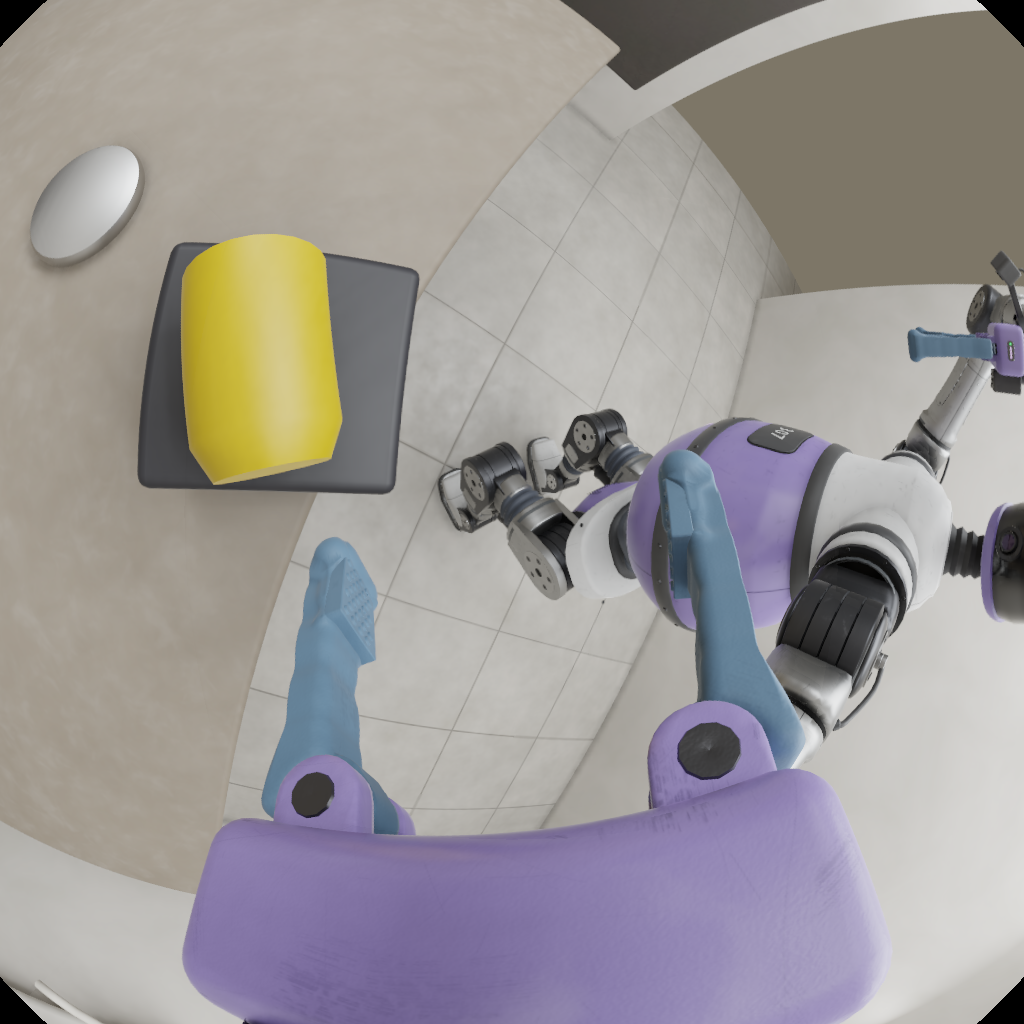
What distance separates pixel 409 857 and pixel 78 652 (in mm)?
564

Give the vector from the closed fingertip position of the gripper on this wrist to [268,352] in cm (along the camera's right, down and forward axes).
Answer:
(-11.1, -8.0, 2.5)

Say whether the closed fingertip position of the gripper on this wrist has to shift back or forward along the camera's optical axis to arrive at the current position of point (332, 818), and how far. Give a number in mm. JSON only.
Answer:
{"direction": "back", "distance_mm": 86}

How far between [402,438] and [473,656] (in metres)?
0.803

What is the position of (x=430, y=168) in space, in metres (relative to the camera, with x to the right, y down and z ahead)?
(-0.104, -0.437, 0.397)

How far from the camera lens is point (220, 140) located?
258mm

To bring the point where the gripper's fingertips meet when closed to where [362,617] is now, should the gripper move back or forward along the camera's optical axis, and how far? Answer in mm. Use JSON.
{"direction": "back", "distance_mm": 18}

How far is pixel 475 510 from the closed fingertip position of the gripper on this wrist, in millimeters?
930

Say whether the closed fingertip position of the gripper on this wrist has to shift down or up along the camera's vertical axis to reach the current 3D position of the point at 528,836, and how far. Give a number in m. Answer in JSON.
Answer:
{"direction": "down", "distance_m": 0.030}

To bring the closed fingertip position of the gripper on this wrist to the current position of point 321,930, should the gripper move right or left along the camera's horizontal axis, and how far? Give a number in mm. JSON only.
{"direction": "left", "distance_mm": 19}

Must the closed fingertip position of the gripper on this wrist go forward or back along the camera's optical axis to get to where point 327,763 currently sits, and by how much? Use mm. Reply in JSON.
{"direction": "back", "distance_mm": 76}

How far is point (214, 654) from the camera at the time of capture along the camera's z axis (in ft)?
1.224

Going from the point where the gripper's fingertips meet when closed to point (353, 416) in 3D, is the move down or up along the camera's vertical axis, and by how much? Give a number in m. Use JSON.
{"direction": "up", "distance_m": 0.074}

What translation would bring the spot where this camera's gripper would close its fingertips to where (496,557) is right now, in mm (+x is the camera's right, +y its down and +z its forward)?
(-51, 150, 1287)

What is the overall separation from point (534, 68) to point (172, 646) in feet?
3.297

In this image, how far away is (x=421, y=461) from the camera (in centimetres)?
123.4

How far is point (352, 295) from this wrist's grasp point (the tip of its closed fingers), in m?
0.231

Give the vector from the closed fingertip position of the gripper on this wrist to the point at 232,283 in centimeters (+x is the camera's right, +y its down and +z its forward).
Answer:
(-13.1, -11.5, 1.1)

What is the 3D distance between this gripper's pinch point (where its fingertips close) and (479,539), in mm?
1250

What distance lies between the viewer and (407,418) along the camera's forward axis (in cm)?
118.9
